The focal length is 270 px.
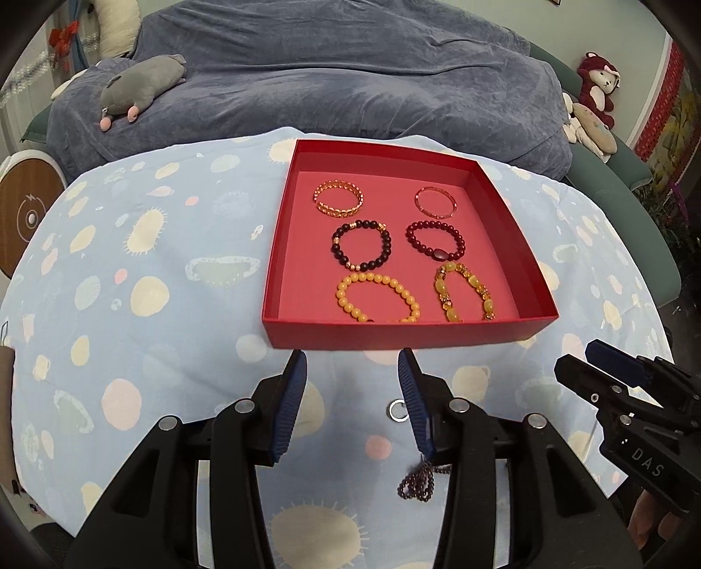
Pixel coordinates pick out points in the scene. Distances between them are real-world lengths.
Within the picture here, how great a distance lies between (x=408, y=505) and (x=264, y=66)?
1.319 metres

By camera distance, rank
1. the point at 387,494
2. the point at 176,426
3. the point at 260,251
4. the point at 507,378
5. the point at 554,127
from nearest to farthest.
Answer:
the point at 176,426
the point at 387,494
the point at 507,378
the point at 260,251
the point at 554,127

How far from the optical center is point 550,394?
0.193 metres

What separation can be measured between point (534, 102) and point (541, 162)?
0.338 m

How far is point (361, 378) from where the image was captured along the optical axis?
19.2cm

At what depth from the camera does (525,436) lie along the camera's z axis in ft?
0.189

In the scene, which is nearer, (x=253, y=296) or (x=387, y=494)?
(x=387, y=494)

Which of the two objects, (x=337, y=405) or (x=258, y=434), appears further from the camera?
(x=337, y=405)

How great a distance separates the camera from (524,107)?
81.7cm

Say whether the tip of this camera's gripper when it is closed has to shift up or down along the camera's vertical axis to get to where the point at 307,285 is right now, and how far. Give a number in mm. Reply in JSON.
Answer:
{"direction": "up", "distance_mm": 34}

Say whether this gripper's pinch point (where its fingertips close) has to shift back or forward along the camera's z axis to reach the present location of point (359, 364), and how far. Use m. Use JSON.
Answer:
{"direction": "forward", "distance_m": 0.068}

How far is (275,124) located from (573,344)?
862 millimetres

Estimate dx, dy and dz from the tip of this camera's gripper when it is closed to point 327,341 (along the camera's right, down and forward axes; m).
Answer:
(-0.016, 0.005, 0.053)

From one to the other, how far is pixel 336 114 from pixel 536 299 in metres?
0.745

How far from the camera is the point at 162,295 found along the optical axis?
0.206 meters

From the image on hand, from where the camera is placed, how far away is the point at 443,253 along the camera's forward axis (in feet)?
0.867

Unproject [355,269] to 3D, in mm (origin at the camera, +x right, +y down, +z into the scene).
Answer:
(4, -13, 244)

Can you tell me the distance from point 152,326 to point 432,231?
30.1 centimetres

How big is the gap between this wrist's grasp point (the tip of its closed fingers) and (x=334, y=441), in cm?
8.2

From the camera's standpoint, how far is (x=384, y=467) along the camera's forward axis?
0.156 metres

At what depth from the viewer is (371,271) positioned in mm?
249

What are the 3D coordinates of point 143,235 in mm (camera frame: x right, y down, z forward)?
(-241, -57, 241)

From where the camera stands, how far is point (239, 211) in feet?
0.905

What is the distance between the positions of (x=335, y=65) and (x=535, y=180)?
912 millimetres

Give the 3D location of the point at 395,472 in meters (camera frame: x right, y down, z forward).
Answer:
(0.031, 0.132, 0.155)

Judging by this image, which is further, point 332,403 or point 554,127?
point 554,127

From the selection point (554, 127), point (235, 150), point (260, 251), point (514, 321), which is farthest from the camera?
point (554, 127)
